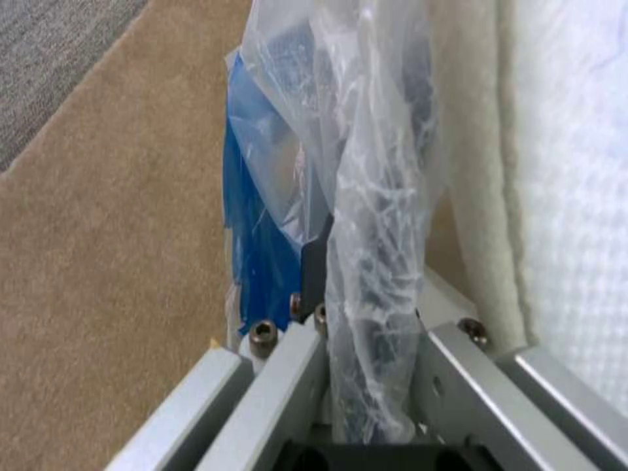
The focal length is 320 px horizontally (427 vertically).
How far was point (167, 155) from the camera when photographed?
1.742 feet

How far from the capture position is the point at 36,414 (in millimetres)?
374

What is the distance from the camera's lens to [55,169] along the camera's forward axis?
18.37 inches

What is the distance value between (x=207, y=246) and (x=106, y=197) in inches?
6.17

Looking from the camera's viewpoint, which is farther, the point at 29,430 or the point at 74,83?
the point at 74,83

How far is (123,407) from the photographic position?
40.3cm

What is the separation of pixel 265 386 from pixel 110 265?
1.532 feet

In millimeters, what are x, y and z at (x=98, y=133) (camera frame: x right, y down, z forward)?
(-342, -125, 504)

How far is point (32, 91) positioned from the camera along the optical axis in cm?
49.4

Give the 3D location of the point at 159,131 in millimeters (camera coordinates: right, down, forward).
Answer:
(-261, -135, 540)

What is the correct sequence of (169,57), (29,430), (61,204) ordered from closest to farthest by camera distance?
(29,430) → (61,204) → (169,57)

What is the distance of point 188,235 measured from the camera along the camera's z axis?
19.69 inches

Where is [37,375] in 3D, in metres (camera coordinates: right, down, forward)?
(-0.336, 0.127, 0.386)

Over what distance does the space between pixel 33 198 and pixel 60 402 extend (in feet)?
0.720

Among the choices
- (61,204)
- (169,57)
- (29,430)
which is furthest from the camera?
(169,57)

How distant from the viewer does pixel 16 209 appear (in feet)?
1.424

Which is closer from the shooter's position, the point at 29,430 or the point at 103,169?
the point at 29,430

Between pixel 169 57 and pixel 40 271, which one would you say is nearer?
pixel 40 271

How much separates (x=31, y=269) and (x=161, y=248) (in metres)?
0.159

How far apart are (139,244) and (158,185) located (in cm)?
8.0

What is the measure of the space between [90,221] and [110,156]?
8.9 centimetres

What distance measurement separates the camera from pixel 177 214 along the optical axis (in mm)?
505

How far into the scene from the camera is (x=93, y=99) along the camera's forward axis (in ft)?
1.707
